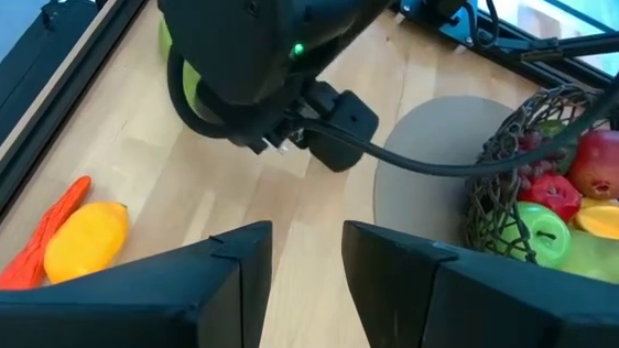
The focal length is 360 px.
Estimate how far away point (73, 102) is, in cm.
34.4
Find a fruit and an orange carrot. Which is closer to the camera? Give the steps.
Fruit: pixel (595, 174), depth: about 39.2 cm
Orange carrot: pixel (22, 273), depth: about 25.9 cm
Comparison: 25.9 < 39.2
Closer: orange carrot
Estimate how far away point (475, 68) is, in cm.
53.9
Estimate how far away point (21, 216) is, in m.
0.30
